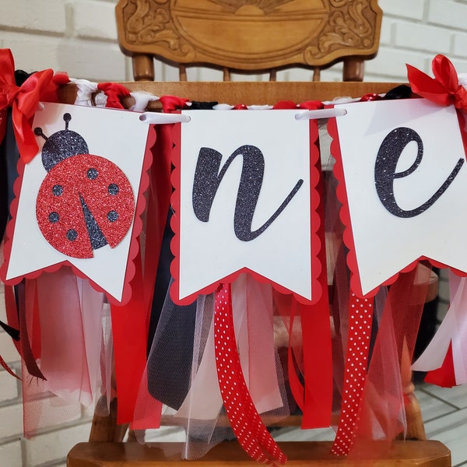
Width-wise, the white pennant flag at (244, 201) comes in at 11.3 cm.
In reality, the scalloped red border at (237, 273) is 12.5 cm wide.
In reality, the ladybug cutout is 8.3 cm wide.
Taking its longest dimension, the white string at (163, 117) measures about 4.3 cm.
